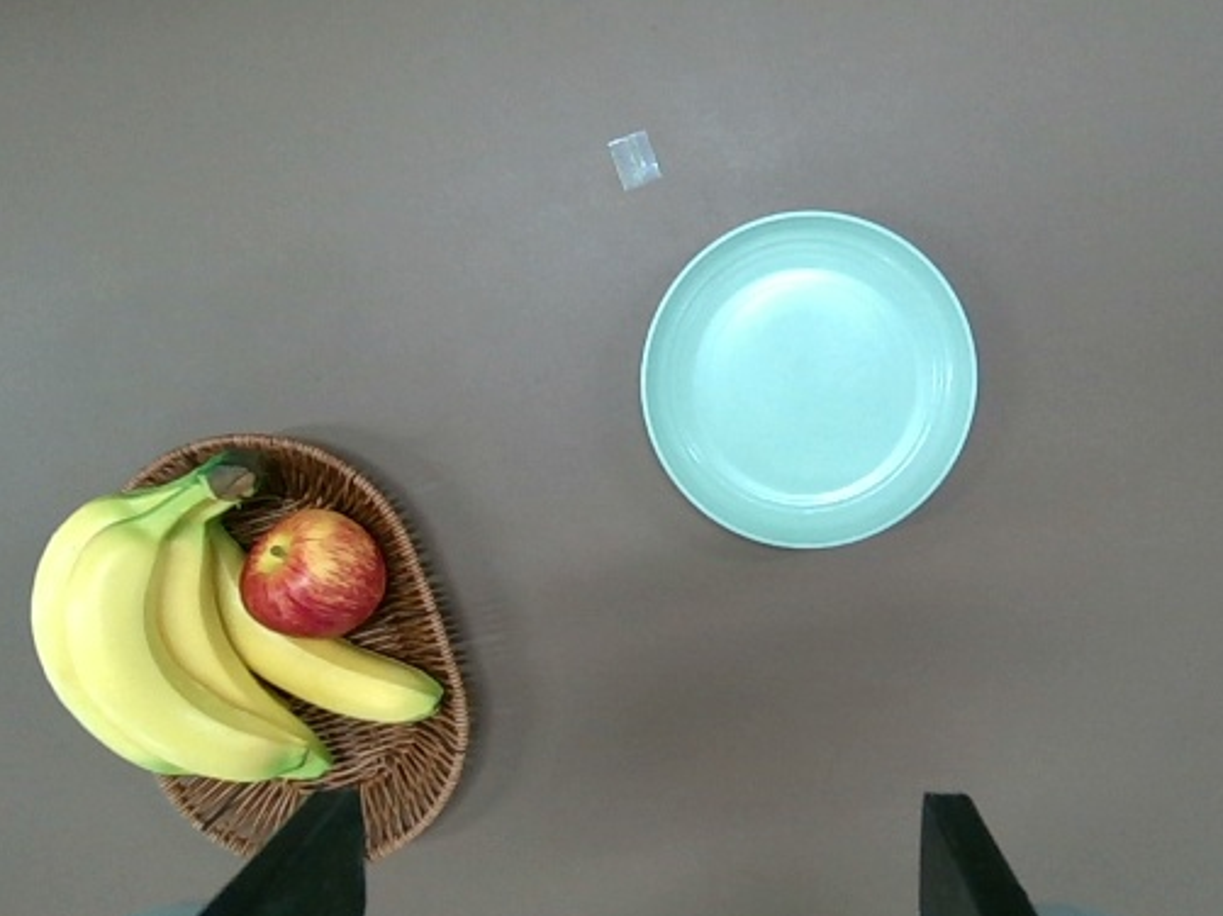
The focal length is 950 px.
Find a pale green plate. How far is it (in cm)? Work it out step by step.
Position in the image: (810, 378)
Endpoints: (639, 381), (978, 381)
Size in the image = 978 − 639 = 339 px
True size ≈ 19.8 cm
Depth = focal length × true size ÷ size in the image = 950 × 19.8 ÷ 339 = 55.5 cm
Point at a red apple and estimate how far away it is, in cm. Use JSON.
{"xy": [310, 571], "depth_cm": 52.5}
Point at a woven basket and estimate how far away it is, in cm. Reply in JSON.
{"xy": [417, 617], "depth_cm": 57.4}
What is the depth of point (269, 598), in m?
0.53
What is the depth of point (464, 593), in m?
0.60
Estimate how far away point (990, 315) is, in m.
0.57
